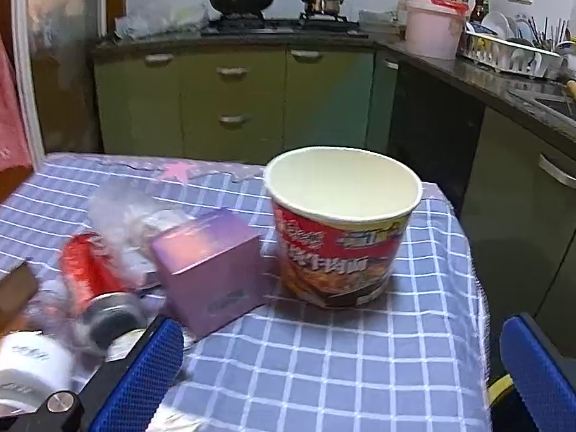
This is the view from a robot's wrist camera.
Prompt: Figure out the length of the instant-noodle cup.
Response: It comes to about 0.147 m.

